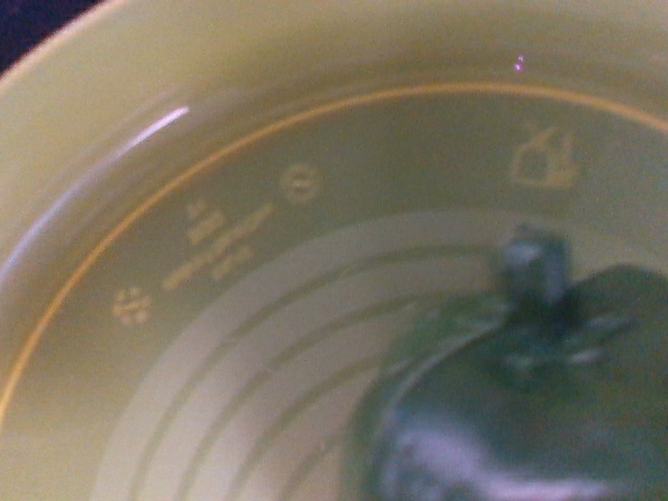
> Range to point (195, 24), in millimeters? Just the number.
85
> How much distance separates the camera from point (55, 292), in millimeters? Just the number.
98
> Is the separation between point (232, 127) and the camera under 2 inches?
No
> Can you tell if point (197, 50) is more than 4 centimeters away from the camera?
Yes
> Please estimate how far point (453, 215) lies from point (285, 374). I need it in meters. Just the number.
0.035
